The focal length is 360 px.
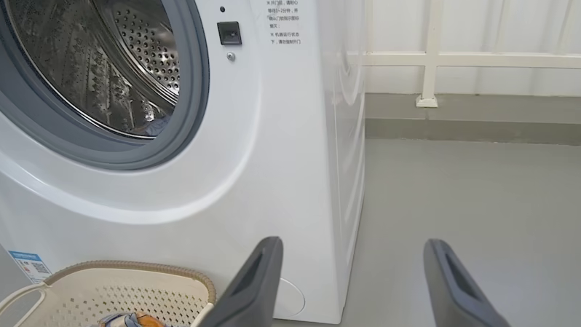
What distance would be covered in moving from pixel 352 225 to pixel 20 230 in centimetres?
52.4

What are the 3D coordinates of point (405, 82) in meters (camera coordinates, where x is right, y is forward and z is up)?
(0.375, 1.162, 0.266)

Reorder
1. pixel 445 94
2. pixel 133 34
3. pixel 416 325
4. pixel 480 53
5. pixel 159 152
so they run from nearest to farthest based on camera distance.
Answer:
pixel 159 152, pixel 416 325, pixel 133 34, pixel 480 53, pixel 445 94

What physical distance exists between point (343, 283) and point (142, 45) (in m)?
0.552

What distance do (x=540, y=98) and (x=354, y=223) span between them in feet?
2.947

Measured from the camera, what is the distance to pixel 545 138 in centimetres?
99.3

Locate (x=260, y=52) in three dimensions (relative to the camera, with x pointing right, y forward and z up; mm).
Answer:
(-28, 355, 105)

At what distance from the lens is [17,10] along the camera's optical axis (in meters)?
0.507

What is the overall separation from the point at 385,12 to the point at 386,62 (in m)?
0.144

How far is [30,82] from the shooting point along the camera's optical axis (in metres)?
0.523

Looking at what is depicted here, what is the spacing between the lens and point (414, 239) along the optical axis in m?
0.712

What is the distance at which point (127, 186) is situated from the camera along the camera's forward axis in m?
0.514

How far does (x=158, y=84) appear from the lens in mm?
689

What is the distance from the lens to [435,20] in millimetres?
973

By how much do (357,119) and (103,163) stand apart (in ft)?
1.263

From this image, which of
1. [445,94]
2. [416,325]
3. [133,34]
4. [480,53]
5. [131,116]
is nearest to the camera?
[416,325]

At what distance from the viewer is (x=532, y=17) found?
95.7 centimetres

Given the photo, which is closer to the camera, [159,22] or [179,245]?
[179,245]

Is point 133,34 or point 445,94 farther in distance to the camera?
point 445,94

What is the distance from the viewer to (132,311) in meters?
0.600

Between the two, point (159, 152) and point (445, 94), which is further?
point (445, 94)

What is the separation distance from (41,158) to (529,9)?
3.834 feet

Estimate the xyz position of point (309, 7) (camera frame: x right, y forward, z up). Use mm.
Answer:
(17, 314, 132)
